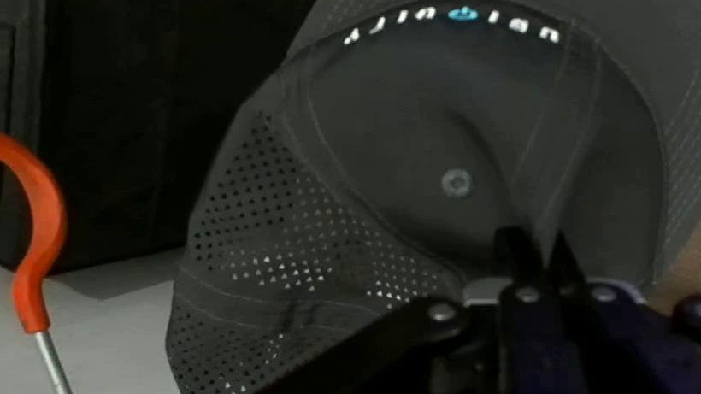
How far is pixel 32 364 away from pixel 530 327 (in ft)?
3.485

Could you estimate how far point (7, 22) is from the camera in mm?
1069

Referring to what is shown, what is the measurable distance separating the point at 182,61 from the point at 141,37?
0.105m

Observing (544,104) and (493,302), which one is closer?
(493,302)

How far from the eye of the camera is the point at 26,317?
404mm

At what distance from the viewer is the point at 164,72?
1200 mm

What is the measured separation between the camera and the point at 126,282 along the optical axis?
1.394 meters

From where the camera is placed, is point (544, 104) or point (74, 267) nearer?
point (544, 104)

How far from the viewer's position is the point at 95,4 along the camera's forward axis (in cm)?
105.6

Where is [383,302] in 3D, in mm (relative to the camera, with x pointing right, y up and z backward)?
(10, -32, -191)

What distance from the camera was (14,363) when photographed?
1011 mm

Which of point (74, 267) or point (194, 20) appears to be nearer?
point (74, 267)

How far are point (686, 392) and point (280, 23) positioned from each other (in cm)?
145.4

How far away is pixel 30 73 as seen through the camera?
102.9cm

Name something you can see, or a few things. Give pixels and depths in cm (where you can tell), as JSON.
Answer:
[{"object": "cap", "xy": [298, 249]}, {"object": "red hook", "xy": [45, 224], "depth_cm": 42.4}]

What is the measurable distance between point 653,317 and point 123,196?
3.812ft

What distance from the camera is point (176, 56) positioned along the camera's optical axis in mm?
1216

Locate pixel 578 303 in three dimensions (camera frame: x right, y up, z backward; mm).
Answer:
(47, -22, -124)
